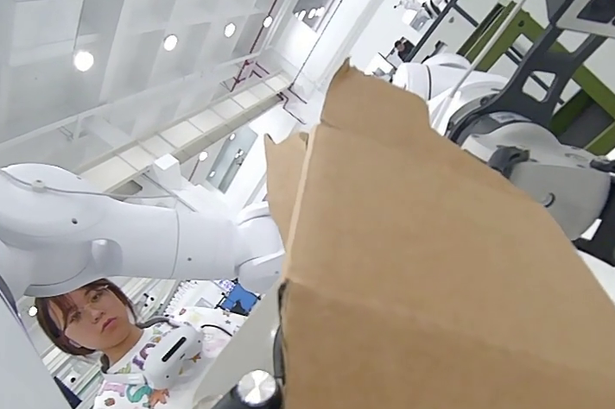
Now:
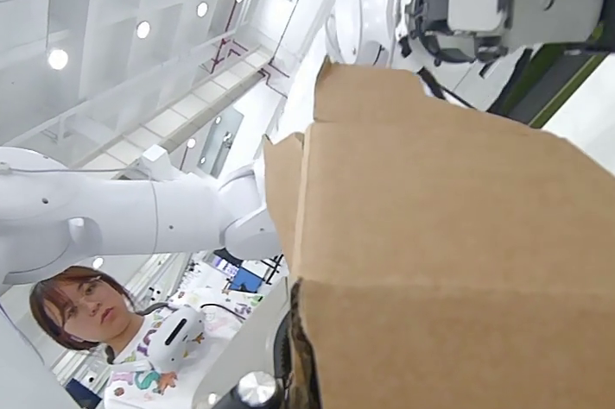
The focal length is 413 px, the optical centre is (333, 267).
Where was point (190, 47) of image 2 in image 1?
[214, 64]
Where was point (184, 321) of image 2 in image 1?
[183, 339]
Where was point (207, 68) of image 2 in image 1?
[228, 86]
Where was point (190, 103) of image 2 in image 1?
[207, 117]
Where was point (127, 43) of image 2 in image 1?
[153, 53]
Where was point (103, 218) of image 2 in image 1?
[125, 242]
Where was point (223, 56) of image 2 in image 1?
[244, 76]
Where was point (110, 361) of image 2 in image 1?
[103, 369]
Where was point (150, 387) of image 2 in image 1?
[141, 401]
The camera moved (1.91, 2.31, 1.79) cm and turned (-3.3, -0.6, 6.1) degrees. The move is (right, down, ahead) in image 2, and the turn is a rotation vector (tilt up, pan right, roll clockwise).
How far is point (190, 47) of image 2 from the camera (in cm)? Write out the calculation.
Match in image 1: (214, 64)
Lens distortion: small
With the camera's turn undone = (214, 64) rotated by (3.3, 0.6, -6.1) degrees = (192, 48)
Parallax in x = 192 − 190 = 2 px, too small to triangulate
Depth by eye ≈ 541.4 cm
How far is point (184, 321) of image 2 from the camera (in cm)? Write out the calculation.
Match in image 1: (183, 339)
Lens distortion: small
With the camera's turn undone = (183, 339) rotated by (3.3, 0.6, -6.1) degrees = (196, 330)
Parallax in x = 196 − 184 = 12 px
Pixels from centre = 196 − 333 = -137 px
Depth = (focal length × move right − pixels from centre × move ahead) / parallax = (413 × 1.91 − (-137) × 1.79) / 12 = (788.83 − (-245.23)) / 12 = 1034.06 / 12 = 86.2 cm
